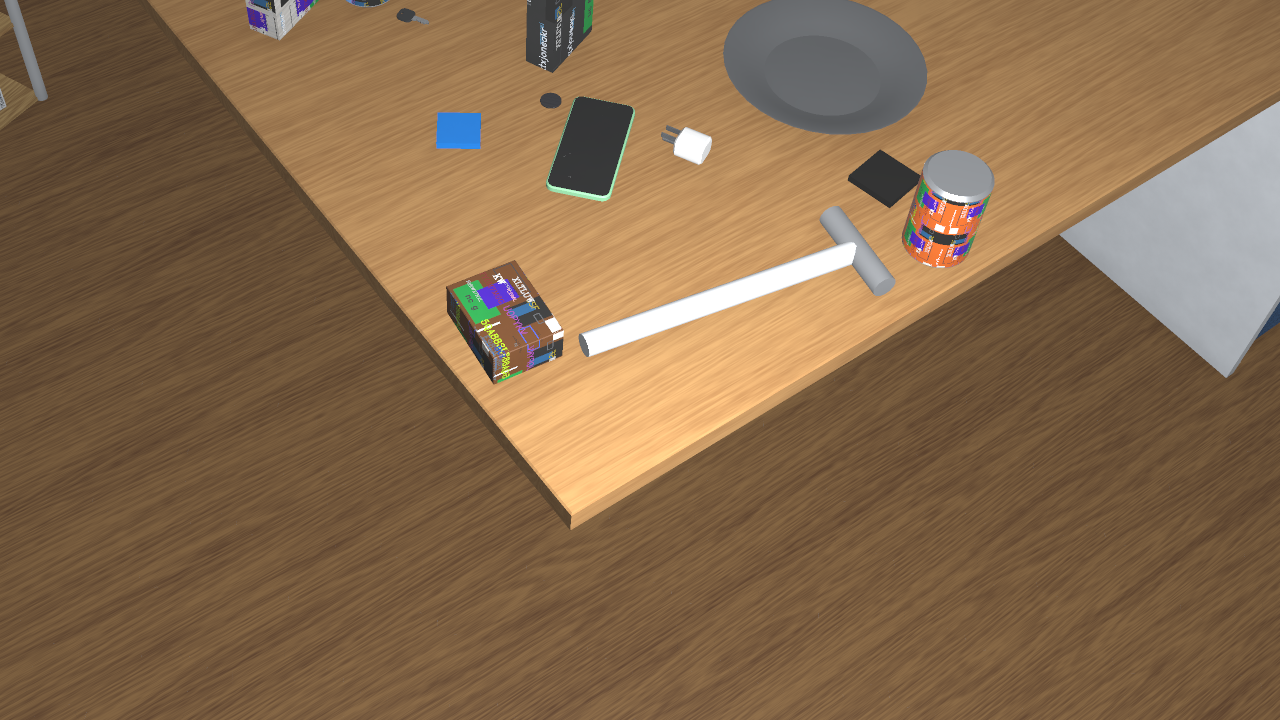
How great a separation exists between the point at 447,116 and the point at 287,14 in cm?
23.7

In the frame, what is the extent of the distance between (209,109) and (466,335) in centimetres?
167.0

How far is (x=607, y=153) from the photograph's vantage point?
165.4 centimetres

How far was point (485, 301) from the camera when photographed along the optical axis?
4.824 ft

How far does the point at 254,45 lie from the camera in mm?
1728

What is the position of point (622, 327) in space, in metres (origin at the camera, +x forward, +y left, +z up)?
(1.486, 0.017, 0.032)

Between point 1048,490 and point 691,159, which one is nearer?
point 691,159

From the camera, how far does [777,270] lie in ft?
5.074

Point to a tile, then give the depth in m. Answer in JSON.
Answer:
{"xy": [884, 178], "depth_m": 1.663}

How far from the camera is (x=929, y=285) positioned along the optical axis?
1584mm

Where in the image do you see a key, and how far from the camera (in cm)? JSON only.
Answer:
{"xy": [410, 16], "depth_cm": 177.3}

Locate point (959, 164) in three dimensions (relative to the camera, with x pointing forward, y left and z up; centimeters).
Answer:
(154.0, -32.8, 20.1)

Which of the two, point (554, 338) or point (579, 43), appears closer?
point (554, 338)

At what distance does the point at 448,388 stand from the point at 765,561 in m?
0.619

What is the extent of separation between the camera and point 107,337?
101.89 inches

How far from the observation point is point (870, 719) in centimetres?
226.7

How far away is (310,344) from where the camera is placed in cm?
261.2

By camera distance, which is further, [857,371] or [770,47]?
[857,371]

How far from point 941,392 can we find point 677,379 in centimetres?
127.0
